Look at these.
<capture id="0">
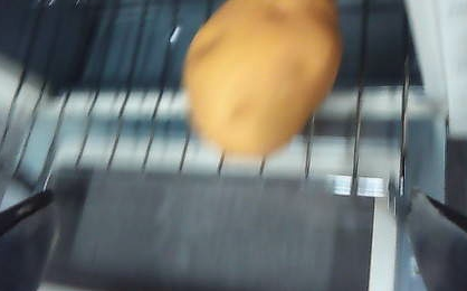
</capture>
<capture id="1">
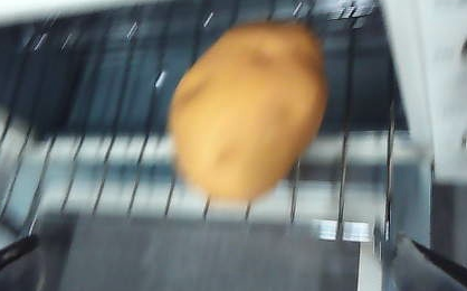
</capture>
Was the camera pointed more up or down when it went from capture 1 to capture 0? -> down
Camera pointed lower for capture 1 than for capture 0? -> no
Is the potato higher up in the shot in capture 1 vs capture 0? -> no
